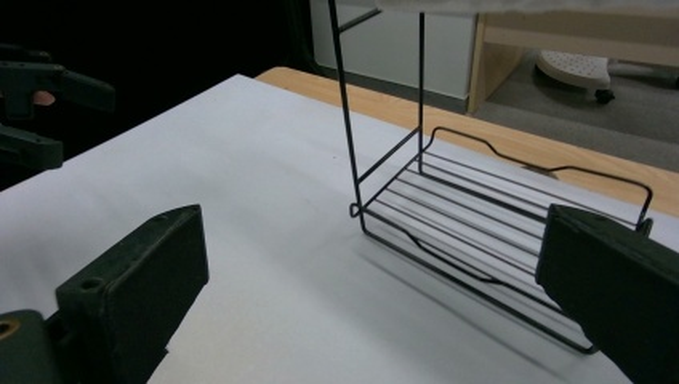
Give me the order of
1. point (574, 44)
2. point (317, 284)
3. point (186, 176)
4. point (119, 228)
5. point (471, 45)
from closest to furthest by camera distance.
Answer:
point (317, 284)
point (119, 228)
point (186, 176)
point (574, 44)
point (471, 45)

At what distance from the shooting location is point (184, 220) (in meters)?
0.079

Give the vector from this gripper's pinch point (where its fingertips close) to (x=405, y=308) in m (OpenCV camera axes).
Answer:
(0.045, 0.088, 0.168)

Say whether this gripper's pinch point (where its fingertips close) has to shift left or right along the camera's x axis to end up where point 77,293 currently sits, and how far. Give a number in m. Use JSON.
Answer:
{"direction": "left", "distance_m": 0.050}

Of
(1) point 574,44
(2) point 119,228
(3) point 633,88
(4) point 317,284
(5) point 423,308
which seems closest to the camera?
(5) point 423,308

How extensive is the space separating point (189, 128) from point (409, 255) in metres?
0.412

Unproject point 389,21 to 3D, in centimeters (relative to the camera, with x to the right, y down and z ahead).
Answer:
(23.2, -77.2, 157.1)

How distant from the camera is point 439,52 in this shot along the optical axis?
4.931 ft

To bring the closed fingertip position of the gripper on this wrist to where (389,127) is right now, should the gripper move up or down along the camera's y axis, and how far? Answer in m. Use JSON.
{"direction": "up", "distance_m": 0.094}

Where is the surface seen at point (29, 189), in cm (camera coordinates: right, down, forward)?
(-42.8, -0.3, 47.8)

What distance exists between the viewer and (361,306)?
286 mm

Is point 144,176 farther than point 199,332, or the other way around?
point 144,176

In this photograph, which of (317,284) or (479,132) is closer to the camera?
(317,284)

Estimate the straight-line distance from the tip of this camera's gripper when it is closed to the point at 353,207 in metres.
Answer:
0.228

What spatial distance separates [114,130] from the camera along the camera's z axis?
1334 millimetres

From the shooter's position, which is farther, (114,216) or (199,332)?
(114,216)

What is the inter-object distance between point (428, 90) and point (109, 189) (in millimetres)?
1474

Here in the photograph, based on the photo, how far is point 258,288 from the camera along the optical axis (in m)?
0.313

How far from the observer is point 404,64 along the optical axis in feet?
5.427

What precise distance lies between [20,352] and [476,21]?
157.7cm

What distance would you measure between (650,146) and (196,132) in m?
1.557

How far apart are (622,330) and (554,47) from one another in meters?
1.474

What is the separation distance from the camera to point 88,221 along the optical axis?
413 millimetres

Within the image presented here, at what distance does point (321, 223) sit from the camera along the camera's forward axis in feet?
1.188

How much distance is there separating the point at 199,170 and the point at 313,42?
1.463 m

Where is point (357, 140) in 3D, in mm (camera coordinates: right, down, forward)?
(25, -69, 464)

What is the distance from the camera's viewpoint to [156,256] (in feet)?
0.225
